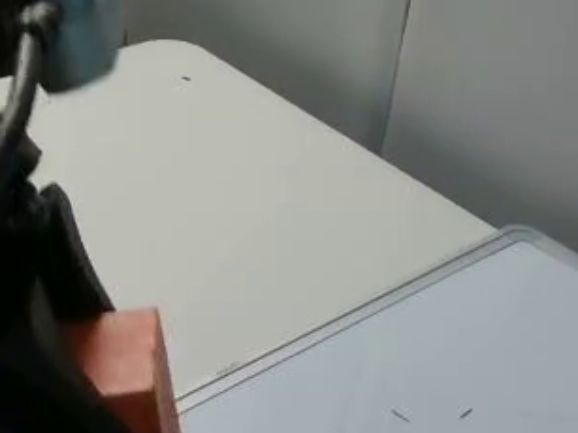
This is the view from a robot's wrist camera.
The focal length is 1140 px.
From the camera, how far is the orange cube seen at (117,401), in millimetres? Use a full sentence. The orange cube seen at (117,401) appears at a camera distance of 328 millimetres.
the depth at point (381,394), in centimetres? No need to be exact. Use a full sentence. From the viewpoint of this photo, point (381,394) is 71 centimetres away.
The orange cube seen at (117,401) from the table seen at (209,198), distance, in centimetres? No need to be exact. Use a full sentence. Measured point to point, the orange cube seen at (117,401) and the table seen at (209,198) are 57 centimetres apart.
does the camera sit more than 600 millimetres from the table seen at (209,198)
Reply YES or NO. YES
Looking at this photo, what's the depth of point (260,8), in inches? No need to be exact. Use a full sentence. The distance from the camera to point (260,8) is 44 inches.
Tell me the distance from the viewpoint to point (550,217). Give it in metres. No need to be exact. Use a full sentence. The range from the camera to point (550,217) is 0.93 metres.
